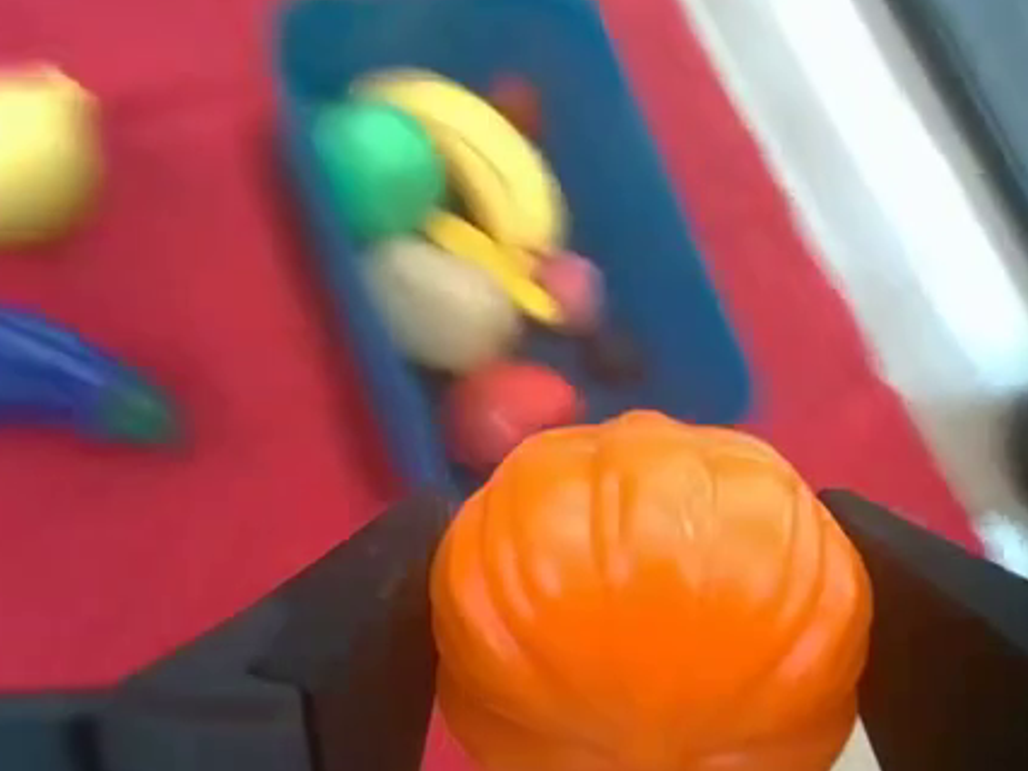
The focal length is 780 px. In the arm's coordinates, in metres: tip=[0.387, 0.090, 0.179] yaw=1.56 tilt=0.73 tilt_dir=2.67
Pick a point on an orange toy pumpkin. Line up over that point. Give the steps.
Orange toy pumpkin: pixel (653, 584)
Where the gripper would land: (654, 523)
Offset right in the picture ≈ -0.013 m
Offset up in the picture ≈ -0.009 m
Picture right, in the arm's axes = (cos(yaw), sin(yaw)) = (cos(1.56), sin(1.56)) = (0.011, 1.000)
Picture up, in the arm's axes = (-sin(yaw), cos(yaw)) = (-1.000, 0.011)
Move = offset right · picture right + offset up · picture up = -0.013 · (0.011, 1.000) + (-0.009) · (-1.000, 0.011) = (0.009, -0.013) m
Goal = tip + move = (0.387, 0.090) + (0.009, -0.013) = (0.396, 0.077) m
Length of the move = √(0.009² + (-0.013)²) = 0.016 m
Lined up before moving (within 0.02 m)? 0.016 < 0.02, so yes
